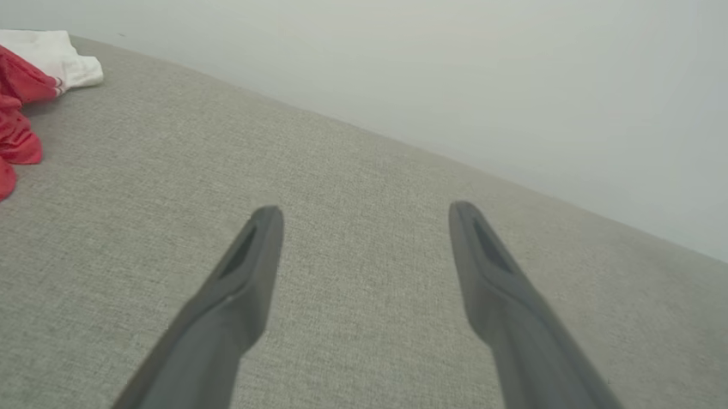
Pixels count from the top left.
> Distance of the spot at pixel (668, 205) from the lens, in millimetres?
Close to 688 millimetres.
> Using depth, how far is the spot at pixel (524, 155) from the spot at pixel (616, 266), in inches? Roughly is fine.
Around 12 inches, point to point.
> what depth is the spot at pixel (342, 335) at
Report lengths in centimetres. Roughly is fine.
25 centimetres or so.
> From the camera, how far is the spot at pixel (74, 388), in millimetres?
Somewhere near 189 millimetres.
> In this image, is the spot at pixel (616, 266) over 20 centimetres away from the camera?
yes
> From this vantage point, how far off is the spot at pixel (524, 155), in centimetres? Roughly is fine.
It's roughly 67 centimetres from the lens.
